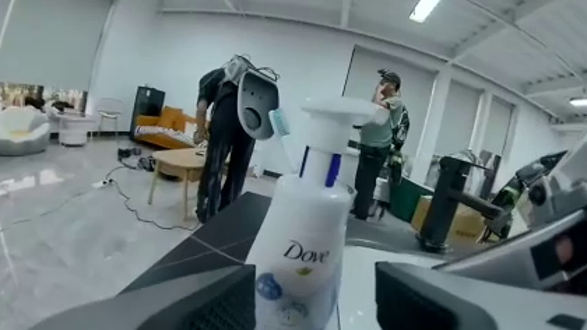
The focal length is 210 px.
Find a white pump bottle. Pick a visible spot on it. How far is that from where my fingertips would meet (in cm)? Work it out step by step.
Where the fingertips would meet: pixel (327, 261), depth ≈ 11.0 cm
White pump bottle: pixel (299, 241), depth ≈ 10.5 cm
Ahead = object depth - fingertip depth = 10.5 - 11.0 = -0.5 cm
Right of the fingertips ≈ -1.5 cm
Down from the fingertips ≈ -1.4 cm
Total distance = √(ahead² + right² + down²) = √((-0.5)² + (-1.5)² + (-1.4)²) = 2.1 cm
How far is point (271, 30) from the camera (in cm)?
326.3
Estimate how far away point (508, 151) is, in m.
3.285
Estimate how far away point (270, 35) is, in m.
3.276
